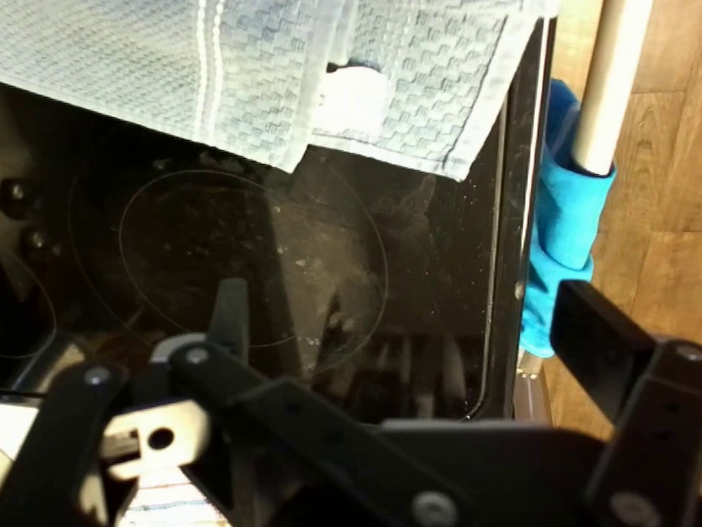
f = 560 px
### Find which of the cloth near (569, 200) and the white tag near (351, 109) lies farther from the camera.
It would be the cloth.

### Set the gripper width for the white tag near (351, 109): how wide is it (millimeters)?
I'd put it at 35 millimeters.

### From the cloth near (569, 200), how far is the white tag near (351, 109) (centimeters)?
I'd say 17.9 centimeters.

